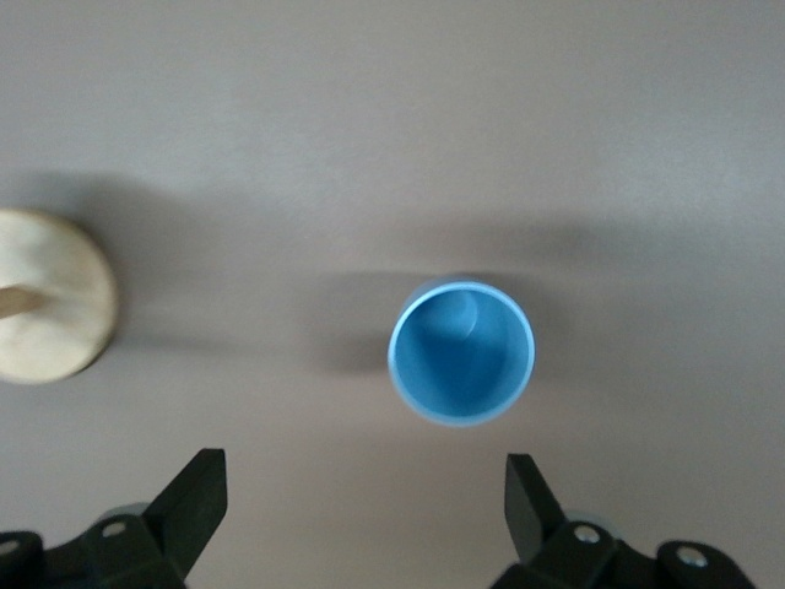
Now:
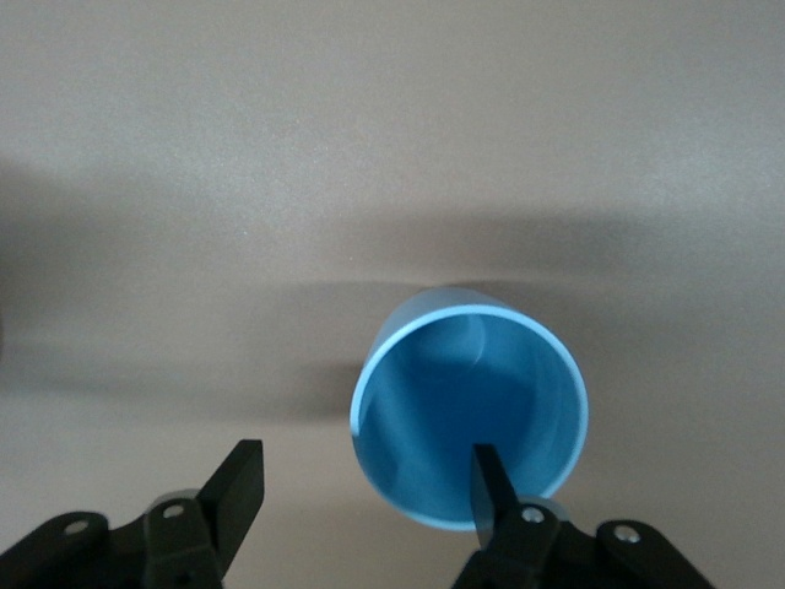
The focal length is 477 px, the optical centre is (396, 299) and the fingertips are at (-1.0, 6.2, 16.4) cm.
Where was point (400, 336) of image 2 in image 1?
[415, 305]
